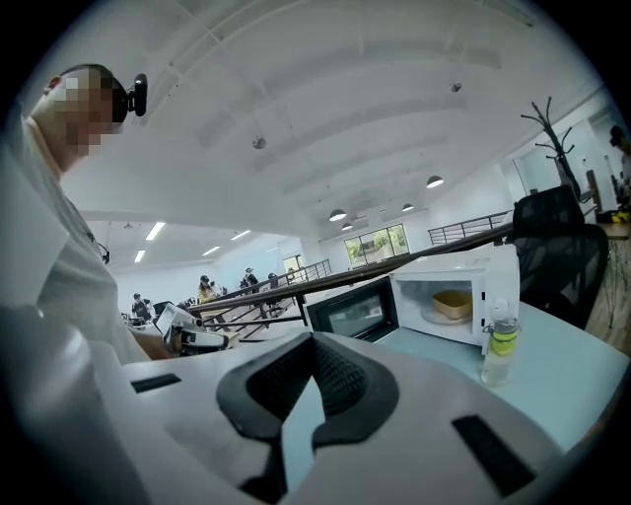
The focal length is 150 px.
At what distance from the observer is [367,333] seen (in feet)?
1.692

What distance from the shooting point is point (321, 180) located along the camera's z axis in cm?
405.2

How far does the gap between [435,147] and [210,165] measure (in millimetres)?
5695

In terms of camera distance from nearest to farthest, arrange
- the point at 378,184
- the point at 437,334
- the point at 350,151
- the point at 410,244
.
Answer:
the point at 437,334
the point at 350,151
the point at 378,184
the point at 410,244

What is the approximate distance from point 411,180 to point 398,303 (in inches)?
244.68

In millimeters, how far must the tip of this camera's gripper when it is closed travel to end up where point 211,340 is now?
258

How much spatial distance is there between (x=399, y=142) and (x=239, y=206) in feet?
13.833

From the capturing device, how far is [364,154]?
338.4cm

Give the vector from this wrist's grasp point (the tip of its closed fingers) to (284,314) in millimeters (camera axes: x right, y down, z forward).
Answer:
(-740, 1320, 3258)

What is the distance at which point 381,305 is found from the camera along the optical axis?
1.784 ft

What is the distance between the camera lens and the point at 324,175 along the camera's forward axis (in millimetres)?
3883

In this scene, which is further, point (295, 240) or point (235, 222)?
point (295, 240)

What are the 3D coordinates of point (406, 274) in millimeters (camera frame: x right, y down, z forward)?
(323, 66, 482)

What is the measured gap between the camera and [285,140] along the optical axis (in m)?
2.479

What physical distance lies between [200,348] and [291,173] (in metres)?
4.015

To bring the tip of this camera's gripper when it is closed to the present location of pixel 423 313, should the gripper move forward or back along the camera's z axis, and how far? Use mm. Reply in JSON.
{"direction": "forward", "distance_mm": 401}

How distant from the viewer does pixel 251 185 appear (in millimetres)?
3062

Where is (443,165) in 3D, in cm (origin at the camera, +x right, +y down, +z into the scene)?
(418.8, -300.2, 356.3)

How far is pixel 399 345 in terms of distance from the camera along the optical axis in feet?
1.482

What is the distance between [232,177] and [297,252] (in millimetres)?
3271

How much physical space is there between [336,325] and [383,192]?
6.163 m

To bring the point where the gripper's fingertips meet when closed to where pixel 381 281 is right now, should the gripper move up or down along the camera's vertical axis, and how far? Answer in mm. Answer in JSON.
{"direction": "down", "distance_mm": 44}

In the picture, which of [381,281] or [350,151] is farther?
[350,151]

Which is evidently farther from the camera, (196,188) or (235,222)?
(235,222)

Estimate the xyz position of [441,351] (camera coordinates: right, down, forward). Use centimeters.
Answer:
(38.9, 29.7, 33.4)

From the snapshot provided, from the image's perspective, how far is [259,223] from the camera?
3.277 meters

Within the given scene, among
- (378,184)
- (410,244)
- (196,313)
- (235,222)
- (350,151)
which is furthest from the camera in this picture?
(410,244)
